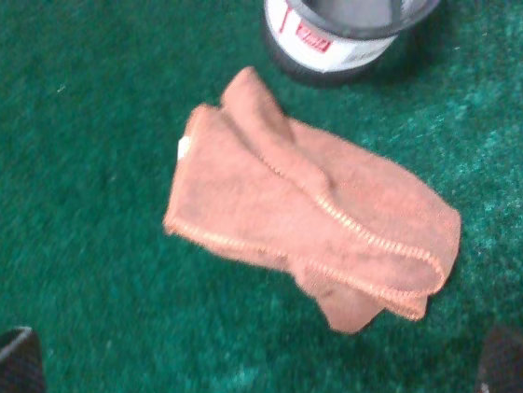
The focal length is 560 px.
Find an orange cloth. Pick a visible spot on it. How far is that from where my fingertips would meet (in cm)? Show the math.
Where the fingertips would meet: pixel (256, 364), depth ≈ 12.4 cm
Orange cloth: pixel (310, 225), depth ≈ 30.8 cm
Forward = object depth − fingertip depth = 30.8 − 12.4 = 18.4 cm
Right of the fingertips ≈ 3.5 cm
Down from the fingertips ≈ -3.1 cm
Straight-line distance = √(forward² + right² + down²) = √(18.4² + 3.5² + (-3.1)²) = 19.0 cm
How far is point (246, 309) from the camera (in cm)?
33.1
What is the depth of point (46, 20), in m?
0.342
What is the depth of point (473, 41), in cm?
35.2
